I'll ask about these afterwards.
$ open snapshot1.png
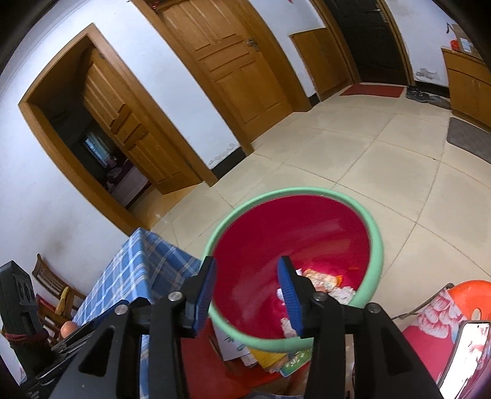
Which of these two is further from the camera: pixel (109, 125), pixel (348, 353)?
The more distant is pixel (109, 125).
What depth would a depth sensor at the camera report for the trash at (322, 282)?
Depth: 38.0 centimetres.
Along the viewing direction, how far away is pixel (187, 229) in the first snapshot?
143.1 centimetres from the camera.
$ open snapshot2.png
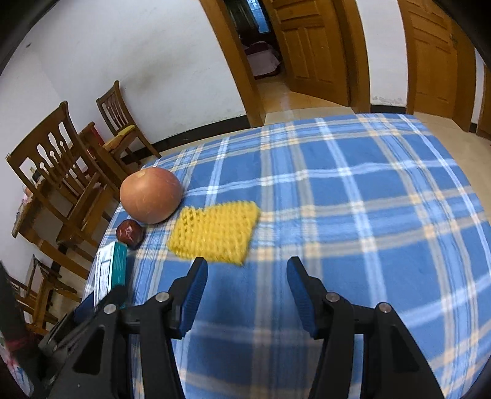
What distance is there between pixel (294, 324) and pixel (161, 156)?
Best guess: 191.5 centimetres.
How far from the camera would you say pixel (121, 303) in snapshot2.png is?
I'd say 14.0 centimetres.
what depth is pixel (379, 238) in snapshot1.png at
That's 16.0 centimetres.
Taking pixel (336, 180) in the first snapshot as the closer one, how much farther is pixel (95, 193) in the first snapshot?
About 24.1 centimetres.
